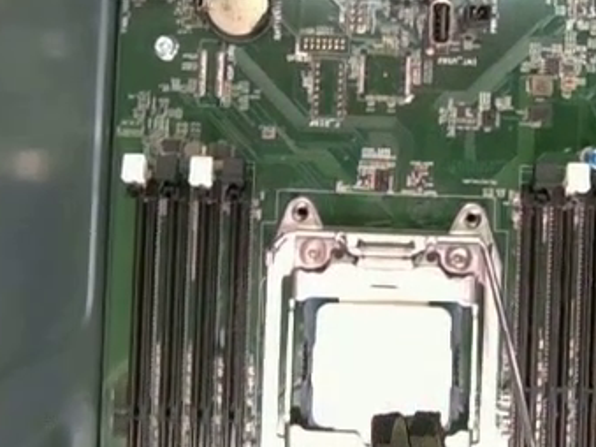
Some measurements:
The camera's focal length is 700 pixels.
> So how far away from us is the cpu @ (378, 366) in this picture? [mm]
223 mm
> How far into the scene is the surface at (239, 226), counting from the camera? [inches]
9 in
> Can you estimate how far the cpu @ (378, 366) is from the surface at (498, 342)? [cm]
4 cm
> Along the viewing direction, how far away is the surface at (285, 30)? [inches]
9 in
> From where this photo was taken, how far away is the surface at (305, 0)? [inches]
9 in
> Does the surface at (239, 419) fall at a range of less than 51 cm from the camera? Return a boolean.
True
